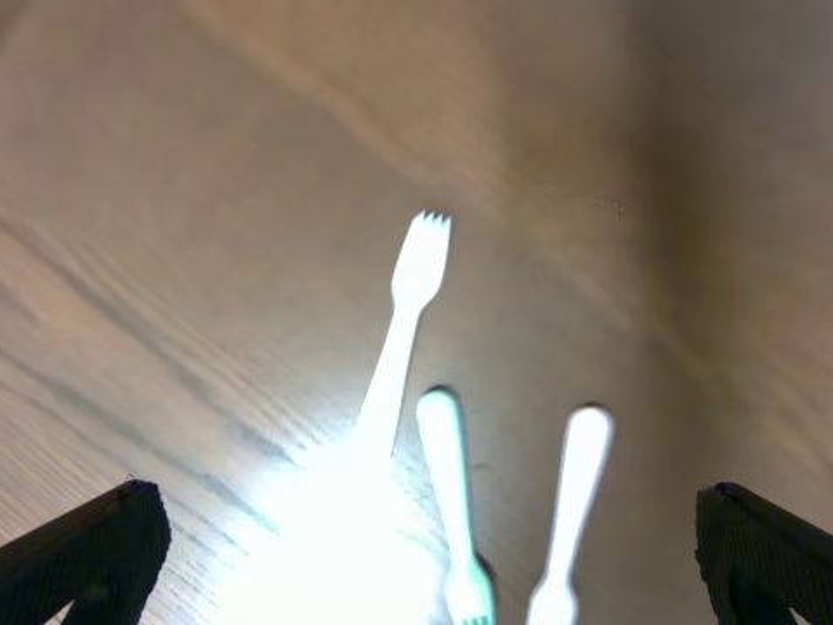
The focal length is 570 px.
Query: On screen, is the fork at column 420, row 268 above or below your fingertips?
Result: Above.
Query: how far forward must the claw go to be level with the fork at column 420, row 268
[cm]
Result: 25.2 cm.
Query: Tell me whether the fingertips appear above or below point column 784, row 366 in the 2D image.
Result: Below.
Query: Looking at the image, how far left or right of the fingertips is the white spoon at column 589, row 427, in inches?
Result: 4.0 in to the right.
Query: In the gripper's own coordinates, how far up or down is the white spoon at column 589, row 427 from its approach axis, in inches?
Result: 5.5 in down.
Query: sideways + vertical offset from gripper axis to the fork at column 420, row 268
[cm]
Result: 0.1 cm to the left, 5.5 cm down.
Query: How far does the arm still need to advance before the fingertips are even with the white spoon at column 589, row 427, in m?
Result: 0.206 m.
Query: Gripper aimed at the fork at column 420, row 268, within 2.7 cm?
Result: No.
